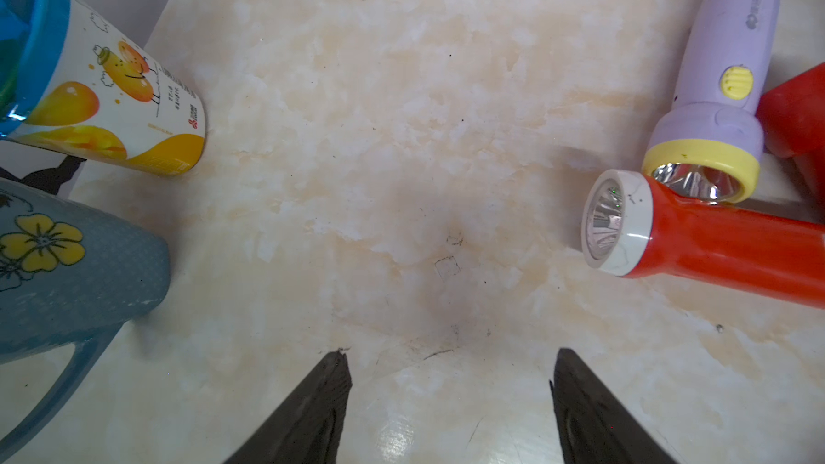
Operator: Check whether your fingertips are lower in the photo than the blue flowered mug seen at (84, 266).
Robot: Yes.
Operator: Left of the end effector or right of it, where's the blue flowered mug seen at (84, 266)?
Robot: Left.
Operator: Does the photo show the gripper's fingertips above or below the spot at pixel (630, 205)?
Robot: Below.
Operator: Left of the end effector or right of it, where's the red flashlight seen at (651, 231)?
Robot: Right.
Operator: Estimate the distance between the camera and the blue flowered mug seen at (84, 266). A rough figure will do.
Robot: About 6 in.
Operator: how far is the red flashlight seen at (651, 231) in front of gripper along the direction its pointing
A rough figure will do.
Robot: About 2 in.
